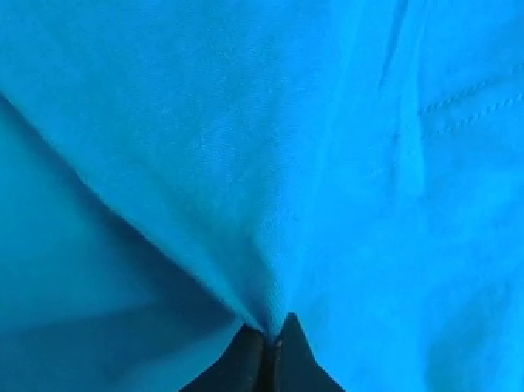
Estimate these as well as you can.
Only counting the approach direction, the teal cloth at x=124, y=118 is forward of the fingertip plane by 23 millimeters.
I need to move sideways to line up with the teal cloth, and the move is 32 millimeters to the left.
